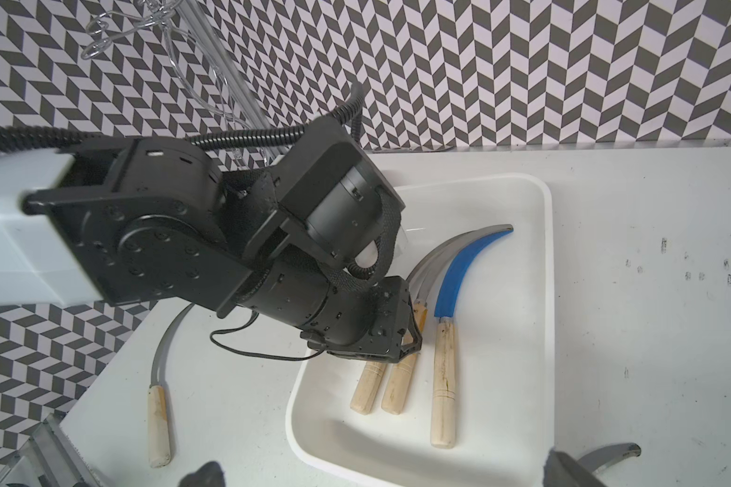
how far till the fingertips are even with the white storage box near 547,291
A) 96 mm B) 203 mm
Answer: B) 203 mm
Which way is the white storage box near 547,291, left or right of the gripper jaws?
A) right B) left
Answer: A) right
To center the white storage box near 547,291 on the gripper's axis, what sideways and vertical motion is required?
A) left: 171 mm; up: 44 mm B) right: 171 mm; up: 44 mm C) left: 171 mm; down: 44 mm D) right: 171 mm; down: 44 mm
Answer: D) right: 171 mm; down: 44 mm
